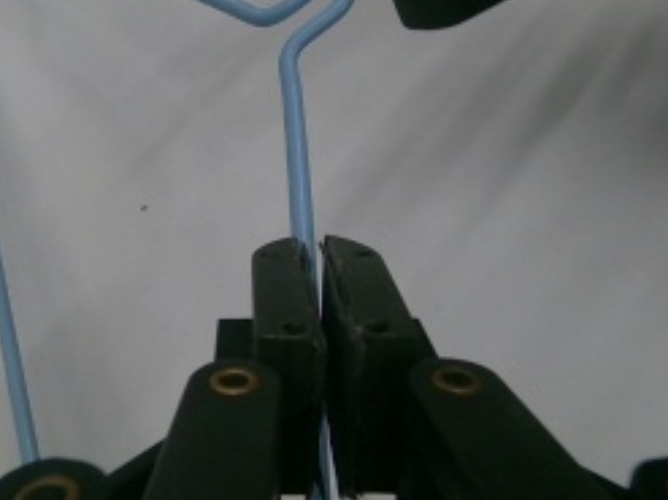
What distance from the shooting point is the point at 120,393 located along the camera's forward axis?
16.3 cm

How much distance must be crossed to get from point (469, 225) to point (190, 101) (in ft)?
0.35

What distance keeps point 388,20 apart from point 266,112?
0.220ft

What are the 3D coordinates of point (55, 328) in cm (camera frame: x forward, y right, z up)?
(16.9, -8.5, -2.4)

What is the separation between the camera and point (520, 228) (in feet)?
0.67

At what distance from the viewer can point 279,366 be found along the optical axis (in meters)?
0.08

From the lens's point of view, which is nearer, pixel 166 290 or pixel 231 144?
pixel 166 290

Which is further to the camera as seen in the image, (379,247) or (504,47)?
(504,47)

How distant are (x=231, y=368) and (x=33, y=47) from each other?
7.85 inches

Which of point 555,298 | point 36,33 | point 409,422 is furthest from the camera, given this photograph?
point 36,33

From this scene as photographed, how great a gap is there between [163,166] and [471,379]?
152mm

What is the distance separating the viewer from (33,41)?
215 mm

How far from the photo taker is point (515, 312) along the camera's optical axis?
0.624 ft

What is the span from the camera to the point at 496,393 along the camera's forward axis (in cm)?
7.2

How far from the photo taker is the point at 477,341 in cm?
18.5

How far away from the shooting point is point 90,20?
0.22 meters

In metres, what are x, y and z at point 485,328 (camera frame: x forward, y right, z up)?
(0.187, 0.045, -0.024)

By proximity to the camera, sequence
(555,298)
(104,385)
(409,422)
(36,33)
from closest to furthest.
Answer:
(409,422) → (104,385) → (555,298) → (36,33)

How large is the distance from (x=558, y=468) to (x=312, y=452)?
0.03m

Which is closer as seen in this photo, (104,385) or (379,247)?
(104,385)

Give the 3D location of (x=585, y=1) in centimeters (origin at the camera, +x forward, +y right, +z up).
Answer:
(25.4, 10.0, 10.1)

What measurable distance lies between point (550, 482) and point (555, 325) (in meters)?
0.14

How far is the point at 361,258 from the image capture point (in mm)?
96
